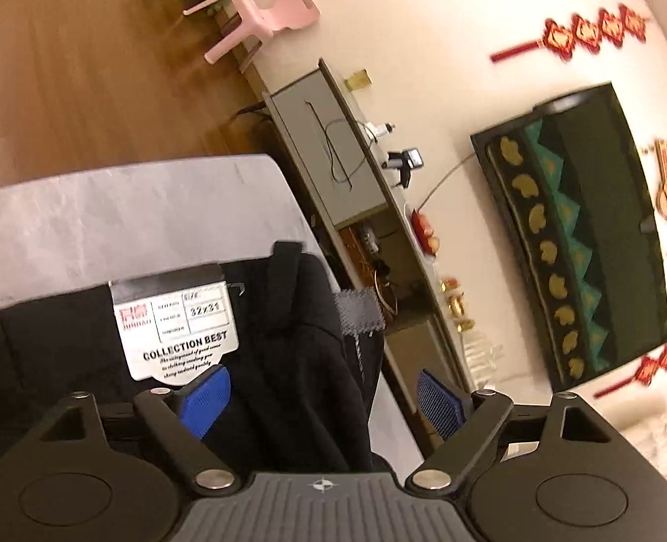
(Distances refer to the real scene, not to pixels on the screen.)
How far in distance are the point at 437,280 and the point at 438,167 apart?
0.531m

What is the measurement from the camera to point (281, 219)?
1.291ft

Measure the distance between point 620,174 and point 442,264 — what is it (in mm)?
1028

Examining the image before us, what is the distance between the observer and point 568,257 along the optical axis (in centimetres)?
147.1

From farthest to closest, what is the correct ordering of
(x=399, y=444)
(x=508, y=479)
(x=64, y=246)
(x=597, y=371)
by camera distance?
(x=597, y=371), (x=399, y=444), (x=64, y=246), (x=508, y=479)

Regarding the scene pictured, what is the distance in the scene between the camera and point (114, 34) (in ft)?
2.734

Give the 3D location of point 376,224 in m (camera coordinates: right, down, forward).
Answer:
(0.198, -0.213, 1.675)

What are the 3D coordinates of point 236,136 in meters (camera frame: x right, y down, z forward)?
(-0.381, -0.538, 1.357)

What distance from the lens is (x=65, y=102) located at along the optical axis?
2.048 ft

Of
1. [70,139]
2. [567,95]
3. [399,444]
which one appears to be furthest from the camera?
[567,95]

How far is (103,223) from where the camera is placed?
0.608 ft

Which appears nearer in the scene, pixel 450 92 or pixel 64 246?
pixel 64 246

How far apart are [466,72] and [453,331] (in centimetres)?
121.9

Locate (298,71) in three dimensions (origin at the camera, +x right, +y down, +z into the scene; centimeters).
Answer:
(-16.8, -100.5, 164.3)

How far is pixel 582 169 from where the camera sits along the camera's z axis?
1.341 m

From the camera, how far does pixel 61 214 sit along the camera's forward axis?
158 millimetres

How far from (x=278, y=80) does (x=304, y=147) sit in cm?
58.0

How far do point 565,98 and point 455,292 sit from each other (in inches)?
43.71

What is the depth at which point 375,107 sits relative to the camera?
1615 mm

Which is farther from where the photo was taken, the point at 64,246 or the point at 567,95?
the point at 567,95

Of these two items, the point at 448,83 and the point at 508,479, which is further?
the point at 448,83

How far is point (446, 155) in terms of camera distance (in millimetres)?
1596

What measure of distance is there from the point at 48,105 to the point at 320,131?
0.996m
